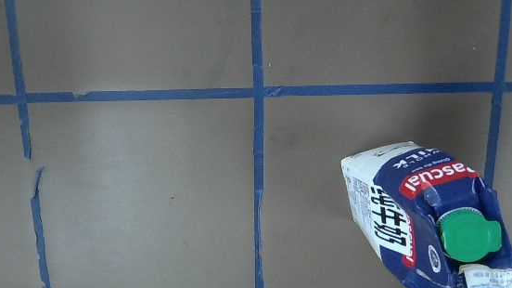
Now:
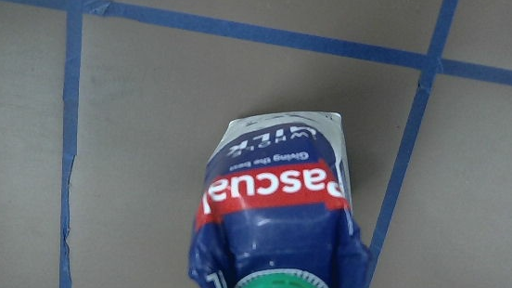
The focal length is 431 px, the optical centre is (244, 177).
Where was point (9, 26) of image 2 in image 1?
[218, 113]
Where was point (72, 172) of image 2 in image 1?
[262, 202]
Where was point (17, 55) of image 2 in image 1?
[223, 130]
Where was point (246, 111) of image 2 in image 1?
[376, 140]
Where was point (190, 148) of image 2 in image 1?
[340, 172]
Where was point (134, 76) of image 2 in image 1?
[299, 130]
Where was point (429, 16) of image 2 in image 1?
[491, 57]
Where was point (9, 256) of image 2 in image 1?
[220, 270]
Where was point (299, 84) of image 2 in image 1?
[410, 116]
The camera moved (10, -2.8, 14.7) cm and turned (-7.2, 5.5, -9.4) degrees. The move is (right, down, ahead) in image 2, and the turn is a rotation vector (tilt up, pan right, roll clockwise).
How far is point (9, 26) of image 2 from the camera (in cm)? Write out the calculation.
Same point in image 1: (218, 113)
Lens distortion: small
Without the rotation = (218, 113) rotated by (7.2, -5.5, 9.4) degrees = (191, 49)
Disparity in x = 191 − 9 = 182 px
Pixels from centre = 191 − 244 = -53 px
Depth = (focal length × move right − pixels from centre × move ahead) ÷ disparity = (431 × 10 − (-53) × 14.7) ÷ 182 = (4310 − (-779.1)) ÷ 182 = 5089.1 ÷ 182 = 28.0 cm
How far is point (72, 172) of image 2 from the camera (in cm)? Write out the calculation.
Same point in image 1: (262, 202)
Lens distortion: small
Without the rotation = (262, 202) rotated by (7.2, -5.5, 9.4) degrees = (221, 147)
Disparity in x = 221 − 72 = 149 px
Pixels from centre = 221 − 244 = -23 px
Depth = (focal length × move right − pixels from centre × move ahead) ÷ disparity = (431 × 10 − (-23) × 14.7) ÷ 149 = (4310 − (-338.1)) ÷ 149 = 4648.1 ÷ 149 = 31.2 cm
